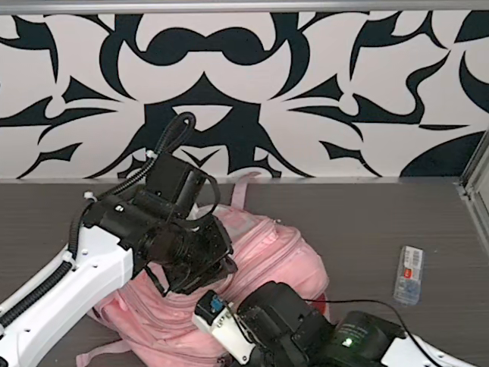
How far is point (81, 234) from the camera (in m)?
0.585
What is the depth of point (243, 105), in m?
1.141
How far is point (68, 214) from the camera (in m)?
0.599
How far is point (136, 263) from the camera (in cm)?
59.8
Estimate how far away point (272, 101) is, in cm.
114.8
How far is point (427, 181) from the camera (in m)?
1.270
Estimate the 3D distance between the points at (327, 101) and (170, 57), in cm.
32.9
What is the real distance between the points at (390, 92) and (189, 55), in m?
0.409
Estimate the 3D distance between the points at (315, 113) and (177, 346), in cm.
62.1
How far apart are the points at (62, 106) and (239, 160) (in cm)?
39.0
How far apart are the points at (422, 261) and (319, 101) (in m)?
0.372
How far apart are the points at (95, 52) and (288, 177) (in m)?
0.500
